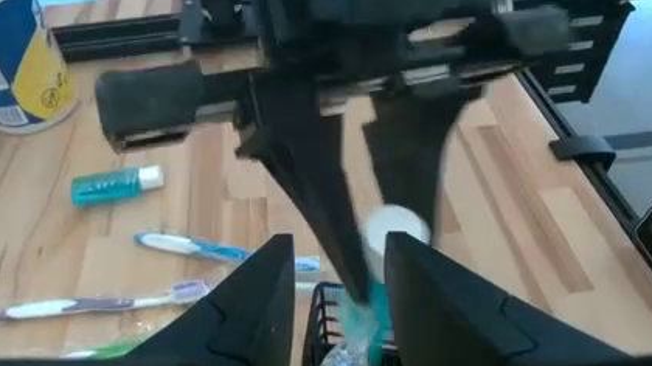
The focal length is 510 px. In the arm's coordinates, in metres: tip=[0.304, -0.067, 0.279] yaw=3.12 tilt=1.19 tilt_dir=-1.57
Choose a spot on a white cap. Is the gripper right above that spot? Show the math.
White cap: at (151, 176)
Spot straight below the gripper: below the picture
Error right in the picture ≈ -0.179 m
Error up in the picture ≈ 0.302 m
Picture right, in the arm's axes = (cos(yaw), sin(yaw)) = (cos(3.12), sin(3.12)) = (-1.000, 0.022)
Picture up, in the arm's axes = (-sin(yaw), cos(yaw)) = (-0.022, -1.000)
Move = error right * picture right + error up * picture up = -0.179 * (-1.000, 0.022) + 0.302 * (-0.022, -1.000) = (0.172, -0.306) m
Goal = tip + move = (0.304, -0.067) + (0.172, -0.306) = (0.476, -0.373) m
Length of the move = sqrt(0.172^2 + (-0.306)^2) = 0.351 m
Lined up (within 0.02 m)? 0.351 >= 0.02, so no
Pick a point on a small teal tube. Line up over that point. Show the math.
Small teal tube: at (117, 185)
Spot straight below the gripper: below the picture
Error right in the picture ≈ -0.212 m
Error up in the picture ≈ 0.292 m
Picture right, in the arm's axes = (cos(yaw), sin(yaw)) = (cos(3.12), sin(3.12)) = (-1.000, 0.022)
Picture up, in the arm's axes = (-sin(yaw), cos(yaw)) = (-0.022, -1.000)
Move = error right * picture right + error up * picture up = -0.212 * (-1.000, 0.022) + 0.292 * (-0.022, -1.000) = (0.206, -0.297) m
Goal = tip + move = (0.304, -0.067) + (0.206, -0.297) = (0.510, -0.364) m
Length of the move = sqrt(0.206^2 + (-0.297)^2) = 0.361 m
Lined up before the move (within 0.02 m)? 0.361 >= 0.02, so no
